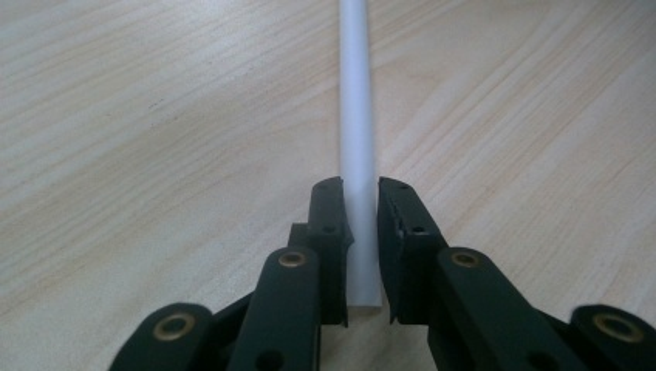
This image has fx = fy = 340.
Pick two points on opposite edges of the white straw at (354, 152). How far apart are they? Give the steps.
True span ~ 1.1 cm
Edge pixels: (341, 153), (374, 152)
Span in the image = sqrt((374 - 341)**2 + (153 - 152)**2) = 33 px
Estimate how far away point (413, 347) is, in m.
0.10
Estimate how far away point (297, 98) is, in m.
0.14
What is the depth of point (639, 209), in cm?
12.3
